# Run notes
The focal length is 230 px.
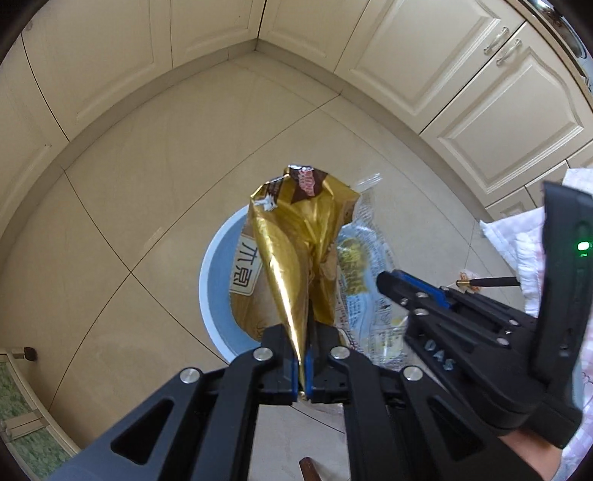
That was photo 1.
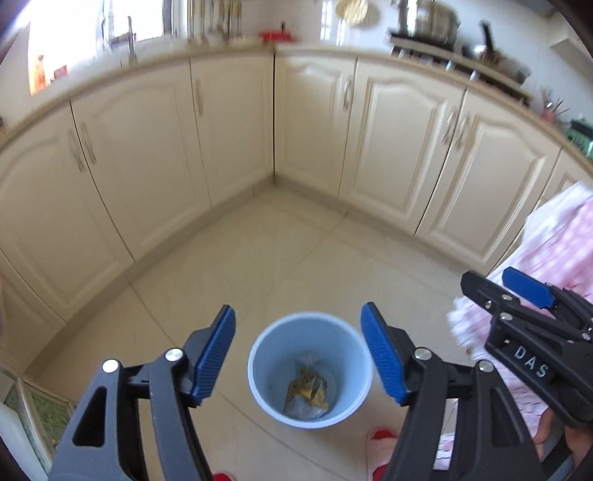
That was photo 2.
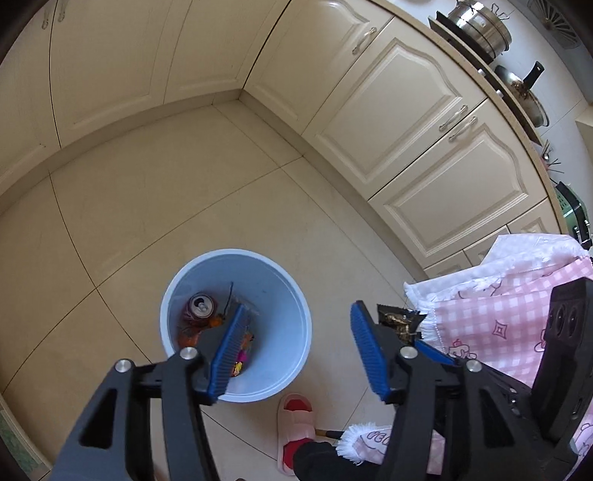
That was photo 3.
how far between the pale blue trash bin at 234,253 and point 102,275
0.408 m.
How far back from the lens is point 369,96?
0.700 m.
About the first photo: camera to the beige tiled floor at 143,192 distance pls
0.495 m.
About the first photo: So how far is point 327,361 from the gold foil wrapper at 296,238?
0.054 m.
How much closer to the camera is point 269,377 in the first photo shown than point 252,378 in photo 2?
0.303 m.
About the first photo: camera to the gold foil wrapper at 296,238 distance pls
0.104 m.
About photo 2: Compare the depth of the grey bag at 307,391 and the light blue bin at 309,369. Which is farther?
The light blue bin.
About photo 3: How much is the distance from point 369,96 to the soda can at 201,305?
0.852 m.
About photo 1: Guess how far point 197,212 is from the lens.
0.516 m.
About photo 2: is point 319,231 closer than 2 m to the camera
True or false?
True.
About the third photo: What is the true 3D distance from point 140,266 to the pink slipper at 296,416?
0.554 m.
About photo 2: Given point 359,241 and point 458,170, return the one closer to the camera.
Point 458,170.
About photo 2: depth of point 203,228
1.054 m.
